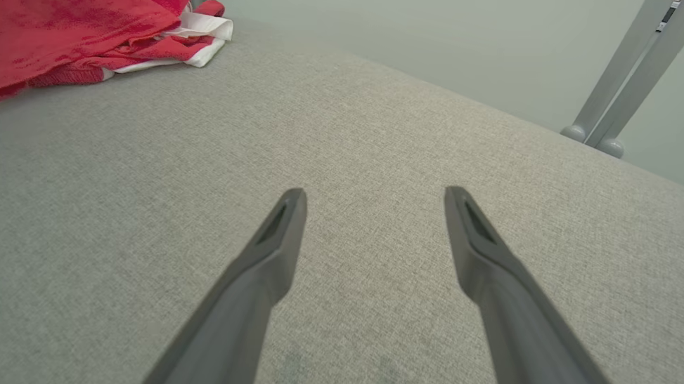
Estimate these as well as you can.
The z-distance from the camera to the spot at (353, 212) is 9.8 inches.
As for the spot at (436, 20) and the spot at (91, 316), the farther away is the spot at (436, 20).
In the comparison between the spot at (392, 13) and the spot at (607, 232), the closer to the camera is the spot at (607, 232).
